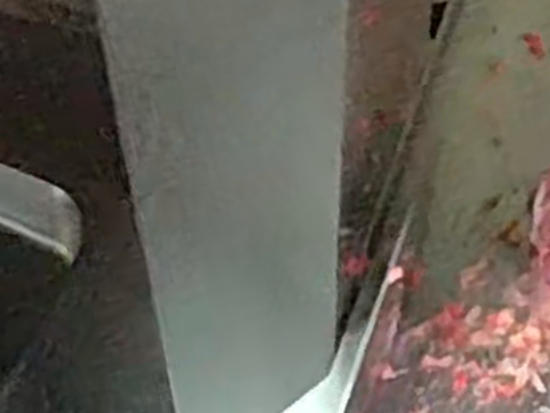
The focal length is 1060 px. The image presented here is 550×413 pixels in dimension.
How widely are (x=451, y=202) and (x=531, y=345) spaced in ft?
0.219

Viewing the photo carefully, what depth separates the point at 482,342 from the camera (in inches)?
14.01

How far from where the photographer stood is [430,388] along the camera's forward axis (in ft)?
1.137

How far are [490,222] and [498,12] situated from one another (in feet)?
0.368

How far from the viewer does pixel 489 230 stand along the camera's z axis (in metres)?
0.386

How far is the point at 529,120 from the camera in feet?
1.420

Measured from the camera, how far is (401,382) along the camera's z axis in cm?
34.7

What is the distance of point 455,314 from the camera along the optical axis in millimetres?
364

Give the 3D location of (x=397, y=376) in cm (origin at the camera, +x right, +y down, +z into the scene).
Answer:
(4.0, 5.5, 35.0)

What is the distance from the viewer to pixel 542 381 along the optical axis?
13.68 inches

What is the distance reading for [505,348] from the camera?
0.354m

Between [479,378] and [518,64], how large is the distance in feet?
0.501

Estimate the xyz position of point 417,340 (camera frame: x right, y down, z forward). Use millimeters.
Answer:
(48, 45, 359)

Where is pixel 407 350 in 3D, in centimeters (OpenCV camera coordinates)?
(4.4, 4.8, 35.6)

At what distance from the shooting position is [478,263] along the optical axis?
376 millimetres
